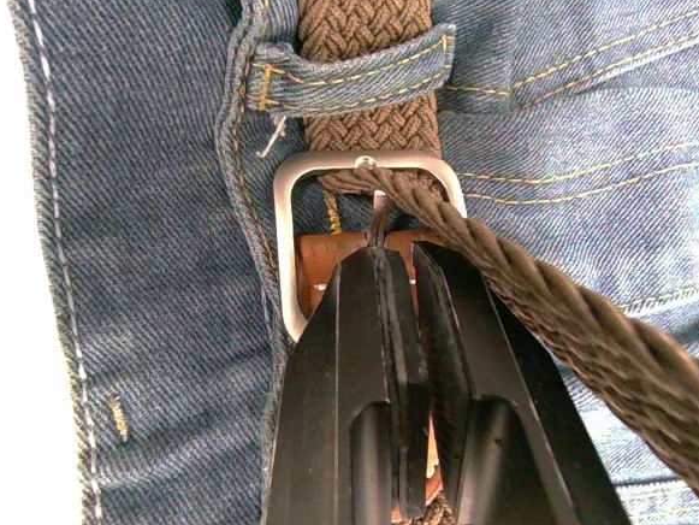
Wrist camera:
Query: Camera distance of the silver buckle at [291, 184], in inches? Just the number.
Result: 4
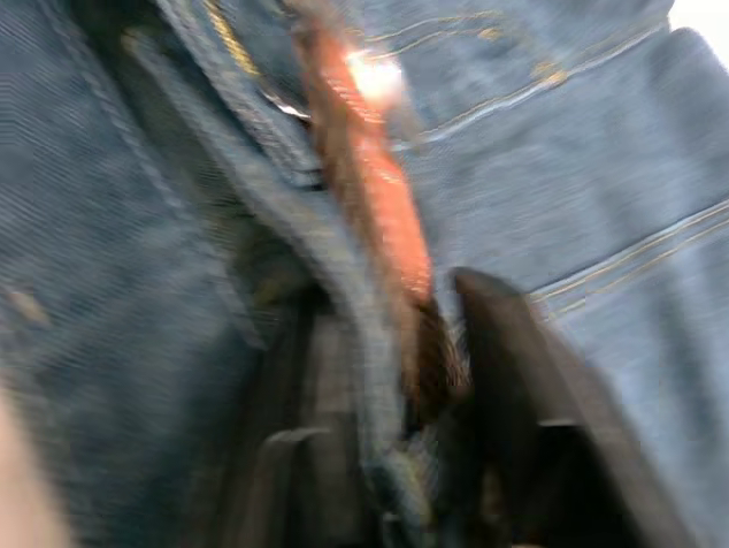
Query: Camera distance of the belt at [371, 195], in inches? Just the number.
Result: 3
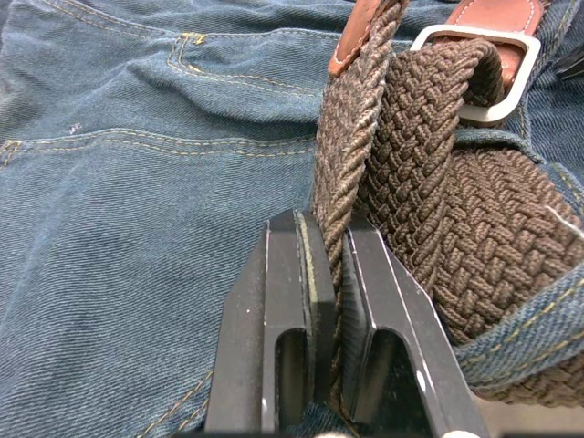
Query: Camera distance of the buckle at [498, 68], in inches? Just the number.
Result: 4
